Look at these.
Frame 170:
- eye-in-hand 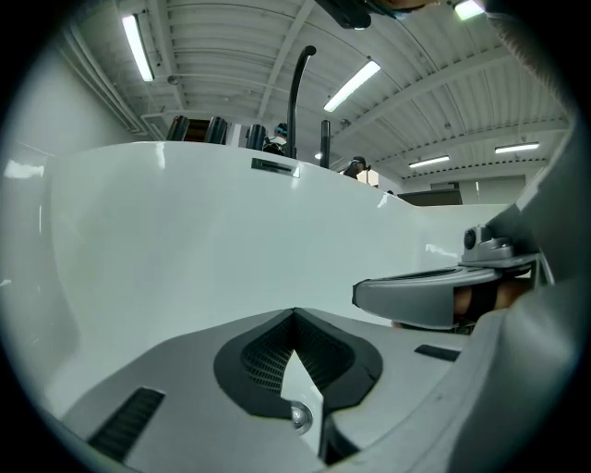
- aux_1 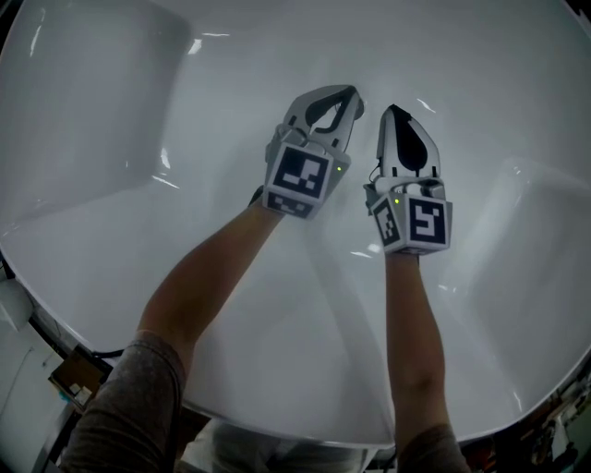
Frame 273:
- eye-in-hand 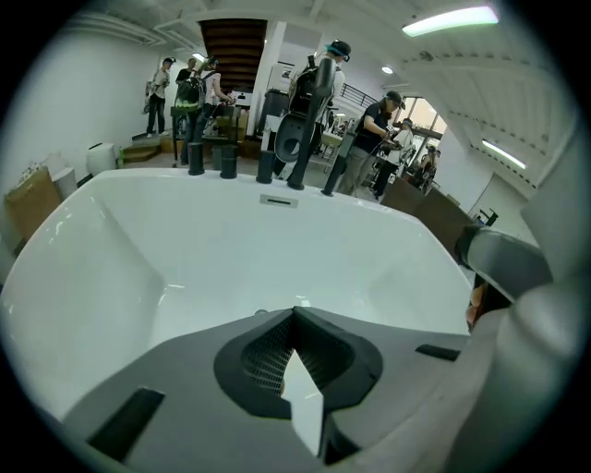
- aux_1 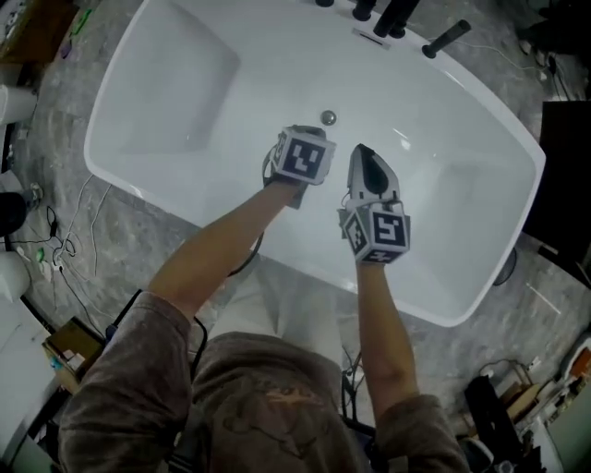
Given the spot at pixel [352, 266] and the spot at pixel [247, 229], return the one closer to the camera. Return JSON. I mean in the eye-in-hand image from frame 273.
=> {"estimate": "spot at pixel [247, 229]"}
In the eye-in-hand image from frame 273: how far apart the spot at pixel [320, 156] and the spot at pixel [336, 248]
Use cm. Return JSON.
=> {"estimate_cm": 280.5}
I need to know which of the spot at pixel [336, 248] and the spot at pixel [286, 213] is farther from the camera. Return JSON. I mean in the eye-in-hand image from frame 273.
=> {"estimate": "spot at pixel [336, 248]"}
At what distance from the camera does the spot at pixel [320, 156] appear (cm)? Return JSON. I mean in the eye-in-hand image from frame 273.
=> {"estimate_cm": 269.6}
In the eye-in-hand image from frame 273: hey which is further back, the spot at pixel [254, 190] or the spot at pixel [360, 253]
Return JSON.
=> {"estimate": "spot at pixel [360, 253]"}
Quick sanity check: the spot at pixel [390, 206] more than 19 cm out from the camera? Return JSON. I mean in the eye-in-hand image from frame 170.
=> {"estimate": true}
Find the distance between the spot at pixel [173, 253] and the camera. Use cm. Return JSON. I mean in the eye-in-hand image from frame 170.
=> {"estimate_cm": 20.1}
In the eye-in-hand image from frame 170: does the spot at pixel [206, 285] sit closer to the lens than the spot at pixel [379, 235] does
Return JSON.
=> {"estimate": true}
